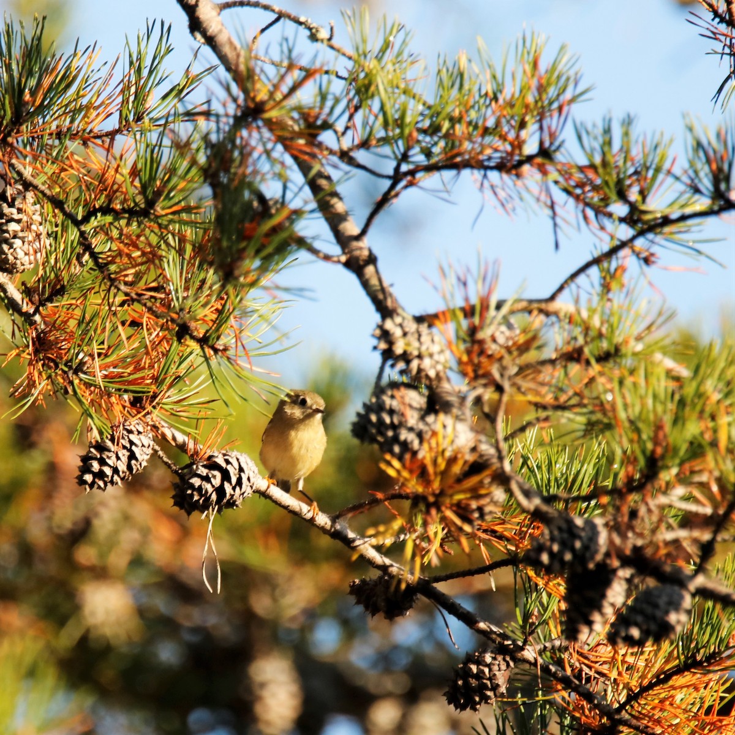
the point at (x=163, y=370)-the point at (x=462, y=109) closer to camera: The point at (x=462, y=109)
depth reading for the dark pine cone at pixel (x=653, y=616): 77 cm
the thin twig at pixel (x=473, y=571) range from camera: 97 cm
